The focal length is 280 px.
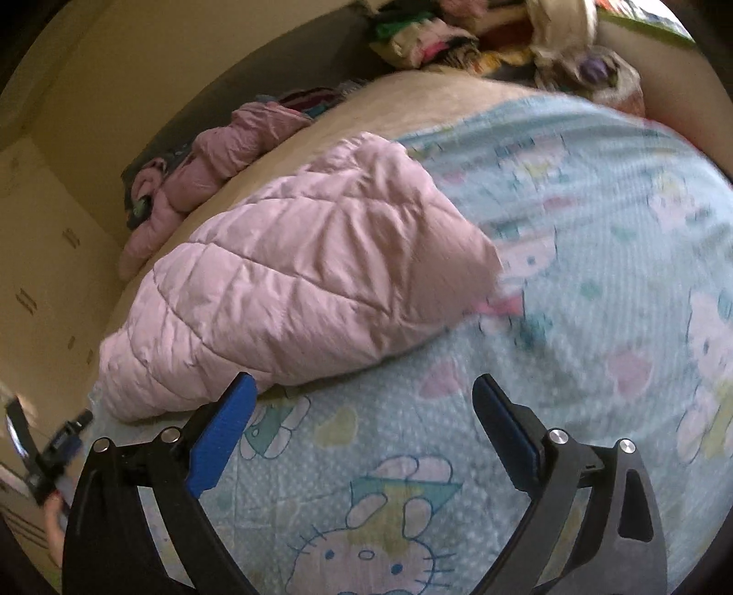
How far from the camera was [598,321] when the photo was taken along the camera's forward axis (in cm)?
12.5

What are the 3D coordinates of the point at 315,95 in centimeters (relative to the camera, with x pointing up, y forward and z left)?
(96.9, 105.4, 23.2)

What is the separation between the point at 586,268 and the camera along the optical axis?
150mm

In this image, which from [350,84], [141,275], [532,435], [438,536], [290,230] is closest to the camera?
[532,435]

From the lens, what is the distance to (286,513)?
5.67 inches

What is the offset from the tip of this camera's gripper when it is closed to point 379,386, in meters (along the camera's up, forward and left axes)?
(-0.020, 0.050, -0.008)

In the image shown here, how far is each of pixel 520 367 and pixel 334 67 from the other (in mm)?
1853

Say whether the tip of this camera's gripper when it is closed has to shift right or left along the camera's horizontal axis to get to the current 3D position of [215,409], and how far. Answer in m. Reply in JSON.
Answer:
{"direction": "left", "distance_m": 0.052}

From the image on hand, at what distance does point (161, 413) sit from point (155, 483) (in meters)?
0.272

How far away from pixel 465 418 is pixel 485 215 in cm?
17.6

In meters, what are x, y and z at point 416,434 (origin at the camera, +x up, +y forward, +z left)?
(-0.076, 0.147, -0.030)

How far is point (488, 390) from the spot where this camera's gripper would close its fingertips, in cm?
5.7

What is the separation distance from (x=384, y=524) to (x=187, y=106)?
2240mm

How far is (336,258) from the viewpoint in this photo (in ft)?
0.574

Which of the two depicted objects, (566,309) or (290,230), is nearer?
(566,309)

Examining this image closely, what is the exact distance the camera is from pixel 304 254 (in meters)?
0.185

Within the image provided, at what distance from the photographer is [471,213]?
9.41 inches

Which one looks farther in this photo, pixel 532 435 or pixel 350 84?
pixel 350 84

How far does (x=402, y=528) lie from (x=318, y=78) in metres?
1.906

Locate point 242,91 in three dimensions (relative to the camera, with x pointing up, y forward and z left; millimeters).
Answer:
(1325, 1283, 774)

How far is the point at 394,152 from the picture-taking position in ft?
0.680

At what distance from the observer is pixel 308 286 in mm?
175

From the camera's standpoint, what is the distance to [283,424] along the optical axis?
0.194 m

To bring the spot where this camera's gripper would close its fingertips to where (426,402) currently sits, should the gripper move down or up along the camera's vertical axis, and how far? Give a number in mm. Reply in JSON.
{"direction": "down", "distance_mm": 24}

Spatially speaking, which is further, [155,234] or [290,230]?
[155,234]

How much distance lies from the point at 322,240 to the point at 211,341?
113 millimetres

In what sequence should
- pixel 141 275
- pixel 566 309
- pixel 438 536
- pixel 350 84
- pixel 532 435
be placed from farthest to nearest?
pixel 350 84
pixel 141 275
pixel 566 309
pixel 438 536
pixel 532 435
